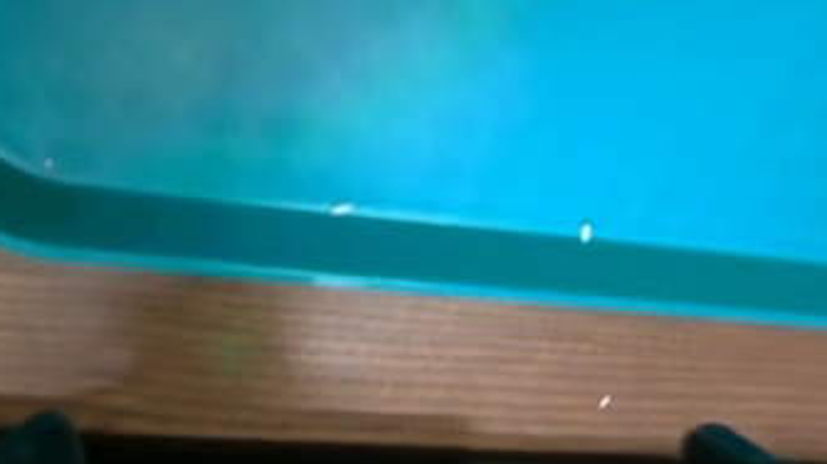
Relative to the jaws, the side-to-side position of the teal tray near (645, 18) is 0.066 m right.
The up/down move of the end effector in its own frame that lines it up with the teal tray near (645, 18) is 0.019 m up.
Measured along the approach axis, the fingertips are short of the teal tray near (645, 18) by 0.124 m.
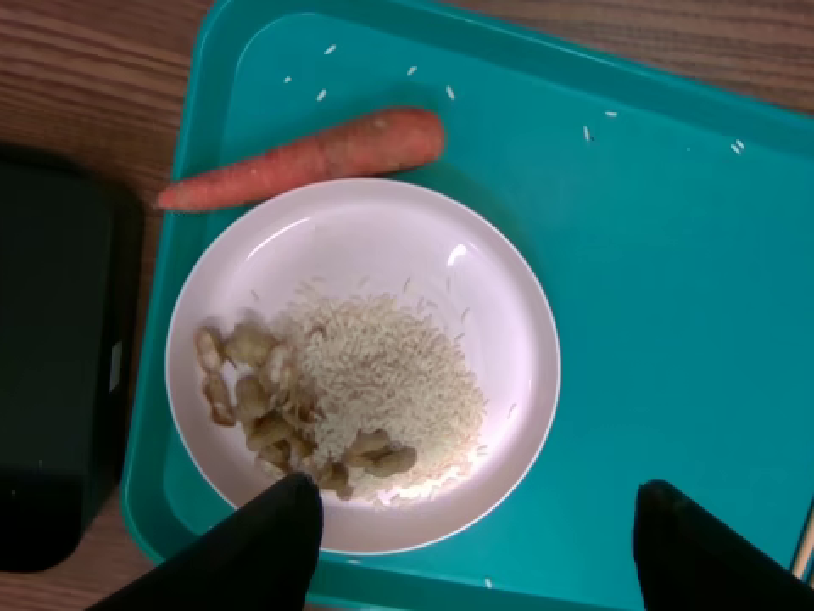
Relative to the jaws, the side-to-side position of the white bowl near (355, 235) is 0.059 m left.
The up/down move of the end effector in its own frame that lines it up with the carrot near (389, 141) is 0.032 m up.
Measured along the approach axis, the fingertips are short of the carrot near (389, 141) by 0.175 m.
